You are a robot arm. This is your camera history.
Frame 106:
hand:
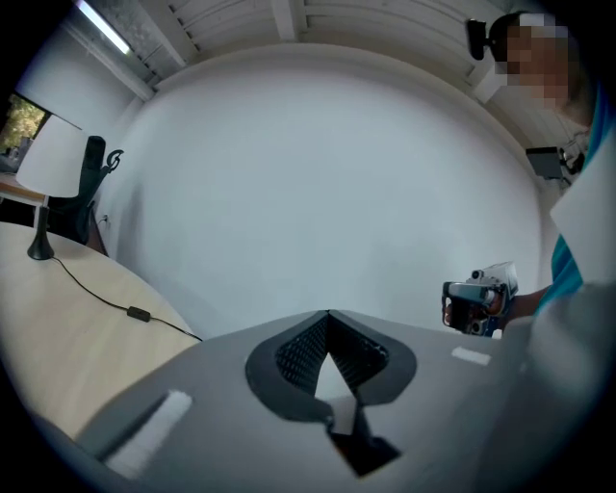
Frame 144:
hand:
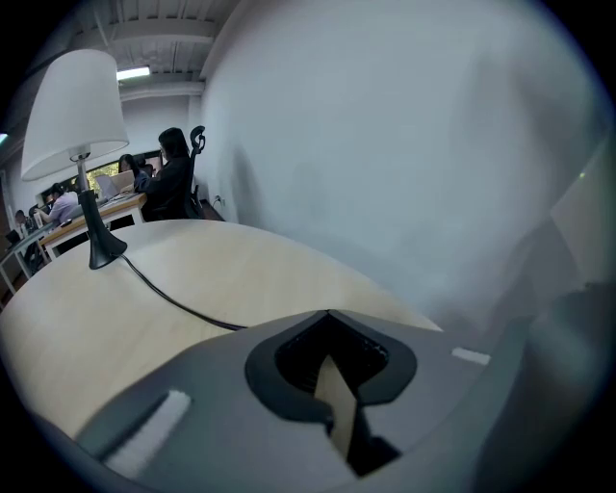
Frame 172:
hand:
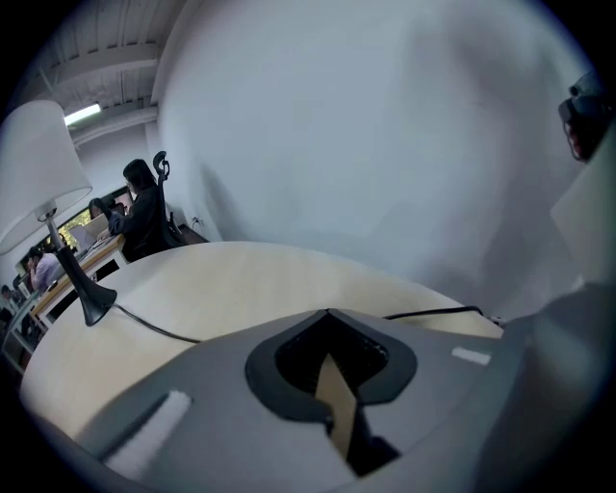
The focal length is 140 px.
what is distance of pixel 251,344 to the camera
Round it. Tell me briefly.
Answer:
Close to 6 cm.
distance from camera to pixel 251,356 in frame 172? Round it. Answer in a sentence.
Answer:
I'd say 5 cm.
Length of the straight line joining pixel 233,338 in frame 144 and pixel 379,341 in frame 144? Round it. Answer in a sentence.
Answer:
I get 8 cm.
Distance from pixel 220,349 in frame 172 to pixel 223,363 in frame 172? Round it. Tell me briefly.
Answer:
Roughly 1 cm in a straight line.
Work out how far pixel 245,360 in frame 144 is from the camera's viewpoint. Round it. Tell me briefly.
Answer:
About 5 cm from the camera.
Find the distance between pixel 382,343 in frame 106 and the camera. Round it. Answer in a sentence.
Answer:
The depth is 6 cm.
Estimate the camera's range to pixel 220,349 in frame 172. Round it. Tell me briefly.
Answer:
Roughly 6 cm from the viewpoint.
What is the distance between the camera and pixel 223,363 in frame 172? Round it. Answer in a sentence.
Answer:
I'd say 5 cm.
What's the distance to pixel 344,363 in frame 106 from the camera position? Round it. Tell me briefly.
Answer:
Approximately 8 cm.
